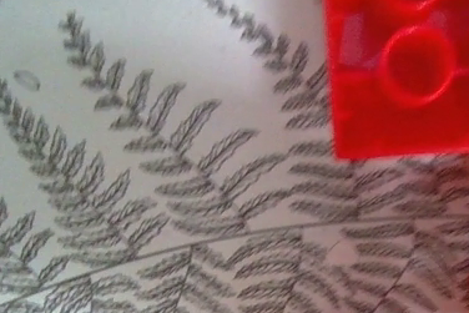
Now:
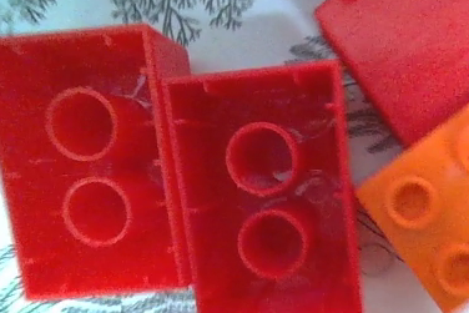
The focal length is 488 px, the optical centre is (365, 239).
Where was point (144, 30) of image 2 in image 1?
out of view
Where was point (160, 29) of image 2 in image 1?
out of view
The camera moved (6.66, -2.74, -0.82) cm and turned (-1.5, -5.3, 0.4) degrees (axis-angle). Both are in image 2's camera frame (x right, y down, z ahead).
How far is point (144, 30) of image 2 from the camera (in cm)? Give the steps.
In image 1: out of view, so can't triangulate
Estimated depth ≈ 8.3 cm
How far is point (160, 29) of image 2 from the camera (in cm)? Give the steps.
In image 1: out of view, so can't triangulate
Estimated depth ≈ 10.5 cm
